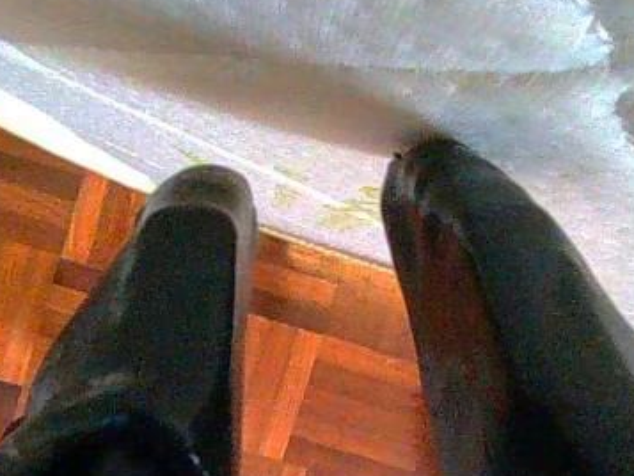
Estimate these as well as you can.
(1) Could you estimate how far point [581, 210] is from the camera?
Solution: approximately 10.8 cm
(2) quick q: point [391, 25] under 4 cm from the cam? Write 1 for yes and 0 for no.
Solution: 0
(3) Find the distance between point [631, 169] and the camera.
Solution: approximately 8.4 cm
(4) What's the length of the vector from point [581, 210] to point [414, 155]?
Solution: approximately 3.1 cm
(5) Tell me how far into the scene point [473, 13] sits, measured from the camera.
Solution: approximately 6.4 cm
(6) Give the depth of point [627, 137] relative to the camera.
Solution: approximately 7.6 cm
